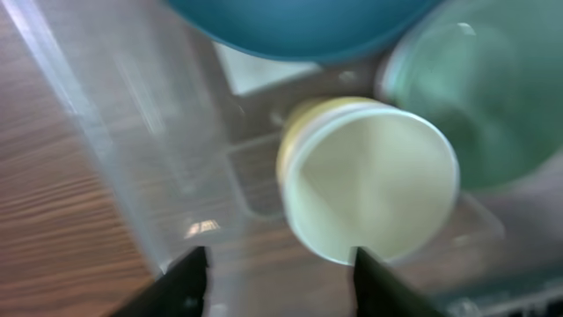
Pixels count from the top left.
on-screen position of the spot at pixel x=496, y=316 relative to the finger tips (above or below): below
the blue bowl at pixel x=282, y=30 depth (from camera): 200 mm
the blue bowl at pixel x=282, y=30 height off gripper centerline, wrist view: up by 66 mm
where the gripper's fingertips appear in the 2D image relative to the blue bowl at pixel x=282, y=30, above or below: below
